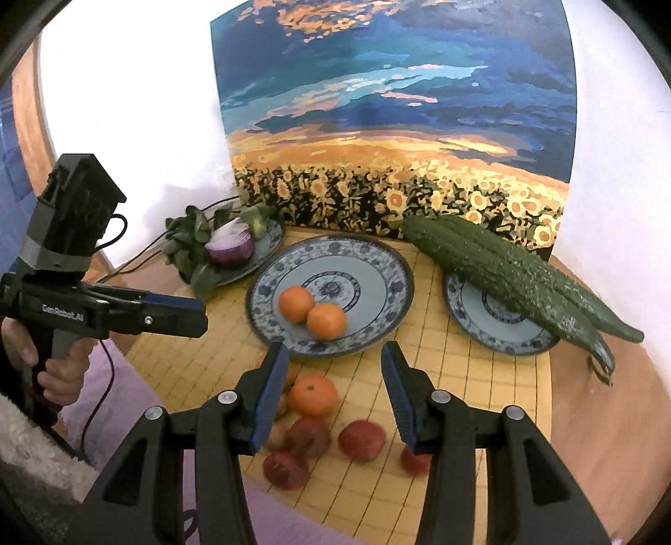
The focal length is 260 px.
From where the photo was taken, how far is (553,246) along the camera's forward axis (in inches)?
9.86

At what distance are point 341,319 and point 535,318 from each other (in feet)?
0.577

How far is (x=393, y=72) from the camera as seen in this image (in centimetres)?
20.9

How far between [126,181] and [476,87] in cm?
58.6

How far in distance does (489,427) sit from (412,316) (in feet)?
0.596

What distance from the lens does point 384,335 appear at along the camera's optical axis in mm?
208

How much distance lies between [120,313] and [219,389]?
0.134 m

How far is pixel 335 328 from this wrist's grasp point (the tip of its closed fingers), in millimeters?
83

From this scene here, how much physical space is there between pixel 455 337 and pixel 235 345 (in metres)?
0.215

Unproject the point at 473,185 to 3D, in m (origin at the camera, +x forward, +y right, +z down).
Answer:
(0.252, 0.158, -0.109)

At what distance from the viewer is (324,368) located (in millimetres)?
216

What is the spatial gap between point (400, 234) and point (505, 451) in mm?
306

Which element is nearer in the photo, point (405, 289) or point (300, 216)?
point (405, 289)

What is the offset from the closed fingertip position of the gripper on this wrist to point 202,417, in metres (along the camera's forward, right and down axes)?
(-0.067, -0.041, 0.005)

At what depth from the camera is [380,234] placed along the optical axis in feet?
1.136

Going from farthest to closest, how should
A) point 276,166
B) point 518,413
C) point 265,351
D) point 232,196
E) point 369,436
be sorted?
point 232,196 > point 276,166 > point 265,351 > point 369,436 > point 518,413

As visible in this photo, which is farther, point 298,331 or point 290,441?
point 298,331

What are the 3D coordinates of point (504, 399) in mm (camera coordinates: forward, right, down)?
(163, 138, 97)

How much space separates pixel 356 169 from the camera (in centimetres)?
30.5

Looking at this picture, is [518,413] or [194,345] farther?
[194,345]

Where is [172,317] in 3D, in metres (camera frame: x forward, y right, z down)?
(0.136, -0.102, 0.023)

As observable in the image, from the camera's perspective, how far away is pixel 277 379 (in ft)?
0.307

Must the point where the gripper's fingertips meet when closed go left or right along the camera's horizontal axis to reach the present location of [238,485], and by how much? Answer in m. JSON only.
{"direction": "left", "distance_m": 0.024}

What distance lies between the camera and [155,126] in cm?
32.4

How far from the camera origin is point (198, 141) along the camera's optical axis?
38.1cm

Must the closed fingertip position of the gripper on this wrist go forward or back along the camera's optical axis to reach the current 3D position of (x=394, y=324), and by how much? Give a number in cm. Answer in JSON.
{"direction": "forward", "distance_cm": 8.7}

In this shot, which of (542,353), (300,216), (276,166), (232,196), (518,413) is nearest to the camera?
(518,413)
